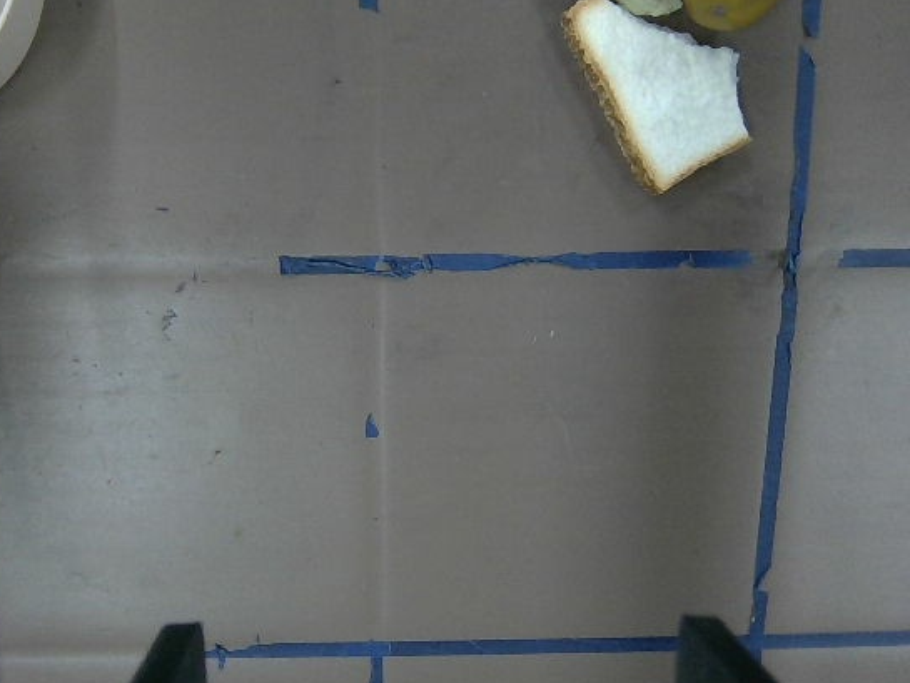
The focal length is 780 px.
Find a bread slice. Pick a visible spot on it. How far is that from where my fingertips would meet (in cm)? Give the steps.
Where the fingertips would meet: pixel (436, 637), depth: about 16.0 cm
Bread slice: pixel (663, 86), depth: about 40.8 cm
Forward = object depth - fingertip depth = 40.8 - 16.0 = 24.8 cm
Right of the fingertips: about 13.8 cm
Down from the fingertips: about -20.0 cm
Total distance = sqrt(forward^2 + right^2 + down^2) = sqrt(24.8^2 + 13.8^2 + (-20.0)^2) = 34.7 cm
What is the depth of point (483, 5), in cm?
41.5
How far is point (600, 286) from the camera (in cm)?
44.4
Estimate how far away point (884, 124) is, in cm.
42.8
